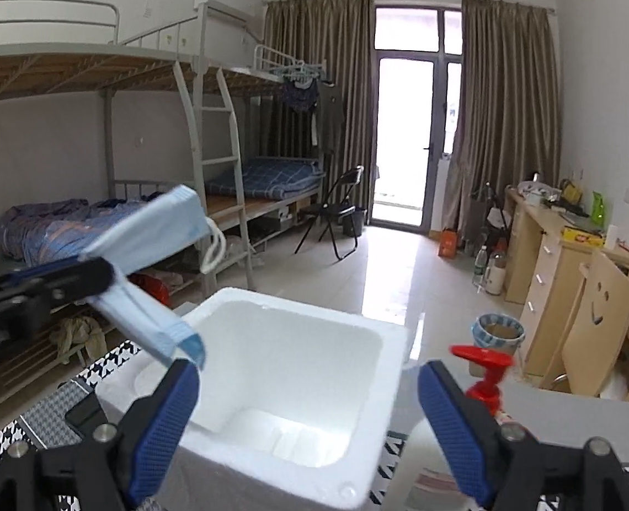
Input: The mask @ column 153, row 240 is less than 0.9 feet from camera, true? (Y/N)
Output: Y
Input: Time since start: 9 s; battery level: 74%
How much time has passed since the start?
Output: 9 seconds have passed since the start.
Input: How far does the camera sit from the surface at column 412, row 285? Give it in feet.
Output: 8
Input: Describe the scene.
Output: This is a dormitory-style room with metal bunk beds on the left, a wooden desk and chair on the right, and a glass door between curtains at the back. In the foreground, a gripper holds a light blue face mask near an open white foam box. A bottle with a red pump top stands to the right of the box.
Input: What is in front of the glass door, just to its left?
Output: It is a black folding chair.
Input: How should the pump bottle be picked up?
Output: Upright, gripping its body
